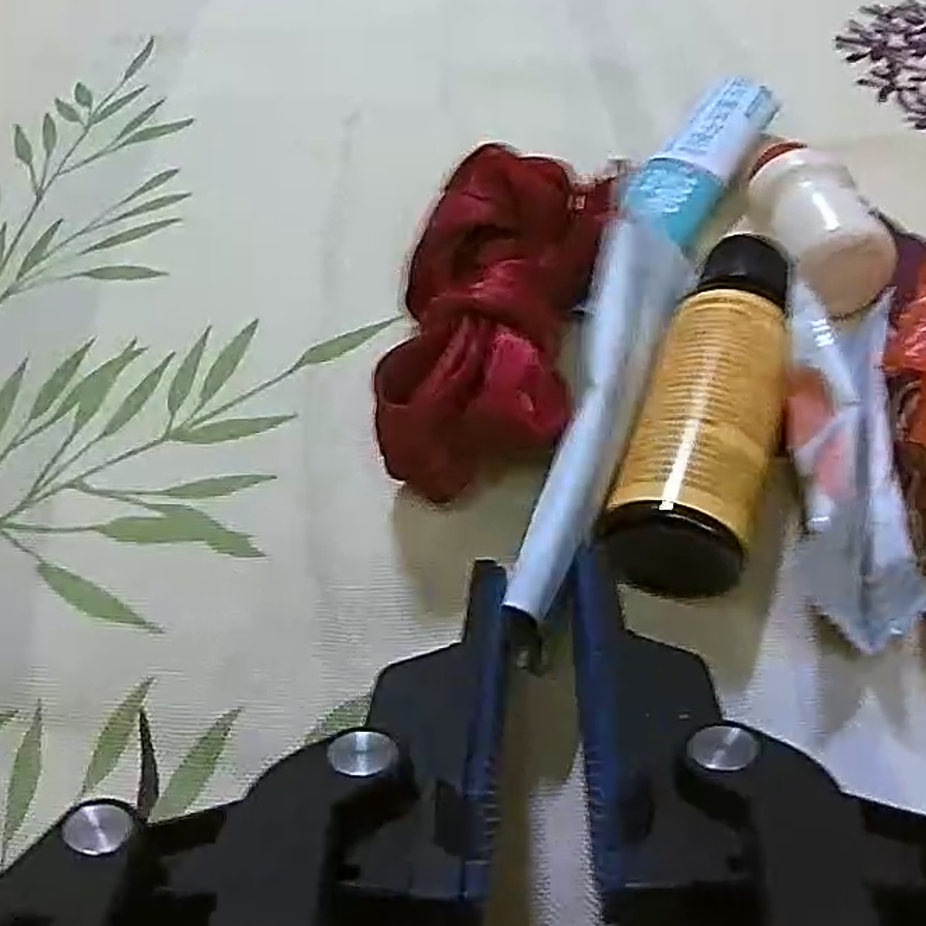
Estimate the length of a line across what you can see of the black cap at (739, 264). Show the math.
Actual size ≈ 1.6 cm
Opposite edges: (707, 258), (790, 275)
Apparent size = √((790 - 707)² + (275 - 258)²) = 85 px
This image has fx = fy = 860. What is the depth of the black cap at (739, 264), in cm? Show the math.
Depth = focal length · actual size / apparent size = 860 · 1.6 / 85 = 16.2 cm
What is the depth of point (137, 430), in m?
0.15
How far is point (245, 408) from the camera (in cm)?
15.3
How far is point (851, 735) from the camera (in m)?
0.12
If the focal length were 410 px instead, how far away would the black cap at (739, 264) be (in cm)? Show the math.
Depth = focal length · actual size / apparent size = 410 · 1.6 / 85 = 7.7 cm
